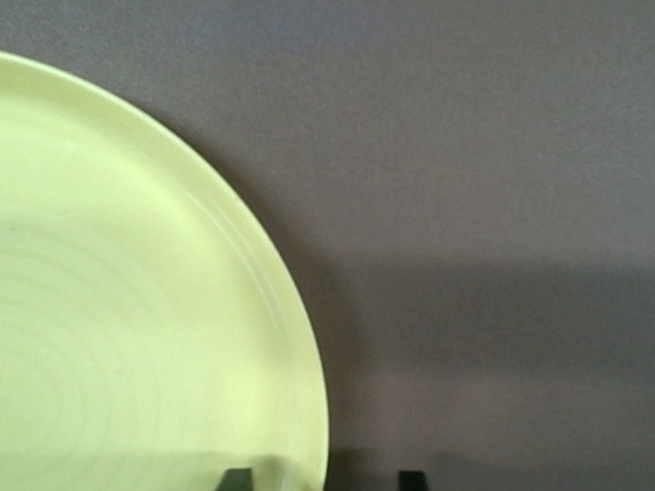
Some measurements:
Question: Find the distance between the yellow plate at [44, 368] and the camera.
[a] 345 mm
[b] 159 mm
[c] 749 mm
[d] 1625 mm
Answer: b

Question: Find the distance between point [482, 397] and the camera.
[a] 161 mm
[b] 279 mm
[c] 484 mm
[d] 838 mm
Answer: a

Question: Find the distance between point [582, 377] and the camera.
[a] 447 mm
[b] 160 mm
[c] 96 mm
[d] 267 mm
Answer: b

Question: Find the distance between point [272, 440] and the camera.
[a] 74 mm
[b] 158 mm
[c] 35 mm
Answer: b

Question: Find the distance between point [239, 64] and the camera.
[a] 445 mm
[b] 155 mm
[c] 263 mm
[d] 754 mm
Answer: b

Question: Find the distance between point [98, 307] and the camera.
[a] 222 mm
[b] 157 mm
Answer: b

